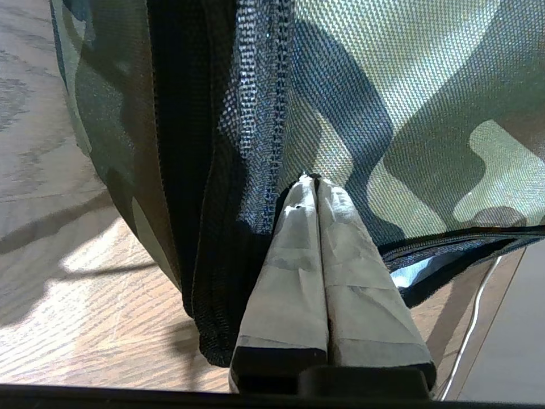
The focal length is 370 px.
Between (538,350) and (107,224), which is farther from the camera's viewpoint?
(538,350)

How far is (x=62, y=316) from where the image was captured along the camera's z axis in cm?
25.8

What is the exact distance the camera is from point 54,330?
0.259m

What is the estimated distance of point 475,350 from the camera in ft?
2.698

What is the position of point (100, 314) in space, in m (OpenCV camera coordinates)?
(-0.128, 0.082, 0.273)

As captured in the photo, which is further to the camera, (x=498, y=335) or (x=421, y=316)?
(x=498, y=335)

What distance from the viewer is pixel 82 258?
24.9 cm

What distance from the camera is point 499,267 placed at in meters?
0.685

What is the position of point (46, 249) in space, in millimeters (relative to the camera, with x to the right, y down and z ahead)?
(-143, 28, 234)

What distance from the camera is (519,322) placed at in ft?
2.514

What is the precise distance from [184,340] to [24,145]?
20.6cm

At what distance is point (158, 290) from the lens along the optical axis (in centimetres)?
29.2

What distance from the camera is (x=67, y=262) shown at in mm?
244

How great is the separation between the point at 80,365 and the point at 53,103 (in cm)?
19.7

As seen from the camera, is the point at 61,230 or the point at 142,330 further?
the point at 142,330

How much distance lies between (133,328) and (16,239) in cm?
11.5

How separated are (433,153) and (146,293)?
0.231 m
